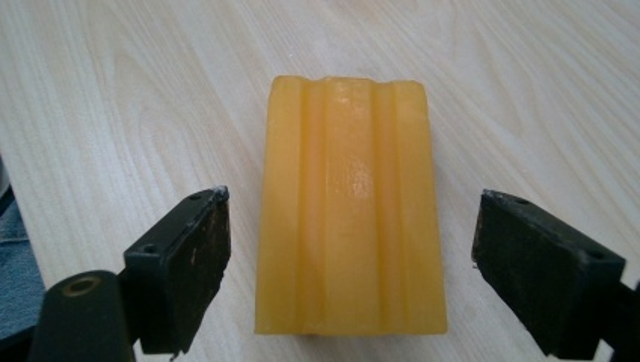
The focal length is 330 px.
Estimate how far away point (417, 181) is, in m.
0.135
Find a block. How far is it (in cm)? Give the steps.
Position in the image: (347, 196)
Edges: (350, 77), (350, 335)
Size in the image = 335 − 77 = 258 px
Actual size ≈ 10.7 cm
Distance from the camera = focal length × actual size / size in the image = 330 × 10.7 / 258 = 13.7 cm
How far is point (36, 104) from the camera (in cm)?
17.3
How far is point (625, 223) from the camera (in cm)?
16.3
